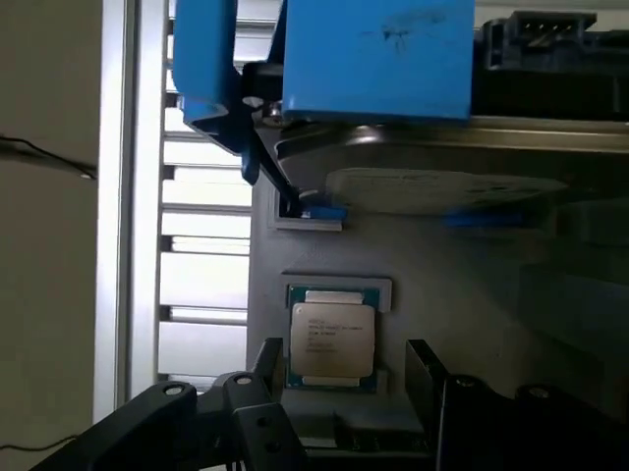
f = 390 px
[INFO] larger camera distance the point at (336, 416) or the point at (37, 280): The point at (37, 280)
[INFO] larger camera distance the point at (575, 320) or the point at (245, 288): The point at (245, 288)
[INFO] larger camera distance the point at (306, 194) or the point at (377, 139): The point at (306, 194)
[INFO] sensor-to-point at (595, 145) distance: 59 mm
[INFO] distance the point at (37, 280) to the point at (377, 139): 462 mm
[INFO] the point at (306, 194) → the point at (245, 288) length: 94 mm
